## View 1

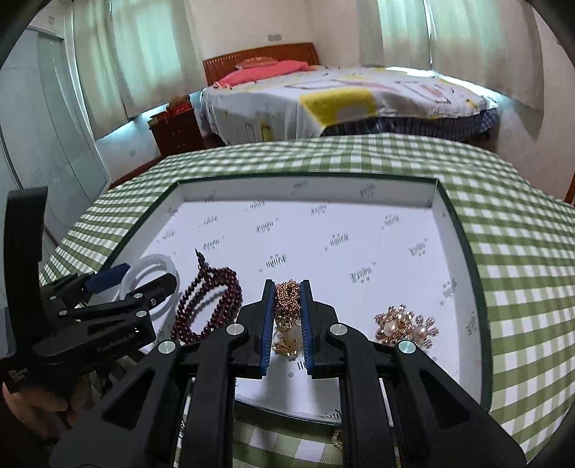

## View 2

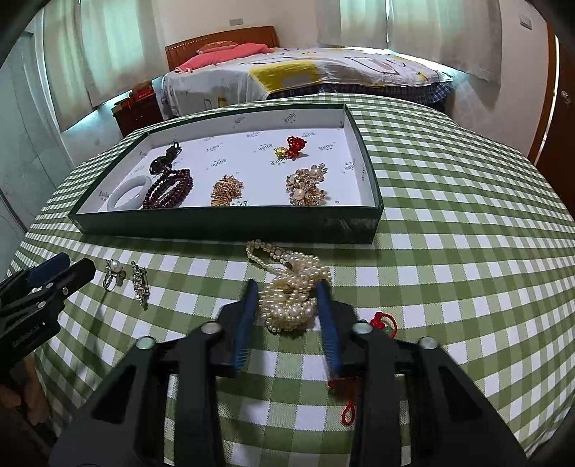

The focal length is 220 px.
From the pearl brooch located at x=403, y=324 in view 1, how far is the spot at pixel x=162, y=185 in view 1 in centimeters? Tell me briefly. ~43.0 centimeters
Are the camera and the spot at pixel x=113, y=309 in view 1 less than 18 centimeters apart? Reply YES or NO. YES.
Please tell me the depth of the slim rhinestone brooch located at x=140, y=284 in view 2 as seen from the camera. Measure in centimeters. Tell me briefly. Roughly 13.5 centimeters.
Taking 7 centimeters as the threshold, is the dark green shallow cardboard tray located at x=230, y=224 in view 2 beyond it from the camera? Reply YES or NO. YES.
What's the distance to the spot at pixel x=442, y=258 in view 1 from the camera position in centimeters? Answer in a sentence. It's 15.9 centimeters away.
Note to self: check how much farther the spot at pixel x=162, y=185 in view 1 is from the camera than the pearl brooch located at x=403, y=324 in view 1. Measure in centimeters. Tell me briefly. Something like 25.5 centimeters.
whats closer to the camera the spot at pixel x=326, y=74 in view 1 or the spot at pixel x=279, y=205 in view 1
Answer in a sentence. The spot at pixel x=279, y=205 in view 1 is closer to the camera.
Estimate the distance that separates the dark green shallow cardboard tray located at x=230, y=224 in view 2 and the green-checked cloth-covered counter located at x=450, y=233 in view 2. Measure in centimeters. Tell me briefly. Looks like 17.2 centimeters.
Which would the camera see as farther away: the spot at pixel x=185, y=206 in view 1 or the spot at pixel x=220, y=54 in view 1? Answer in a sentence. It's the spot at pixel x=220, y=54 in view 1.
